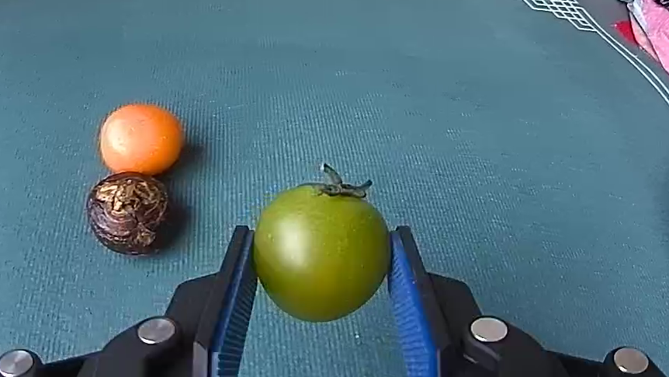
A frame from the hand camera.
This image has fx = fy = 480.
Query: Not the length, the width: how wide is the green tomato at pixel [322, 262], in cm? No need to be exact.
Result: around 3 centimetres
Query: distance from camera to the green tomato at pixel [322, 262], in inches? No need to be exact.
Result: around 4 inches
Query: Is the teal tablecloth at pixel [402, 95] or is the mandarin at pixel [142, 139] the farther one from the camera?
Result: the teal tablecloth
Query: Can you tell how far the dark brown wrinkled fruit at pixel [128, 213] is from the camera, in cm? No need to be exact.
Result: around 19 centimetres
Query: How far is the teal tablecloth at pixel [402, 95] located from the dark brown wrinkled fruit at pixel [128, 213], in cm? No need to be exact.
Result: around 19 centimetres
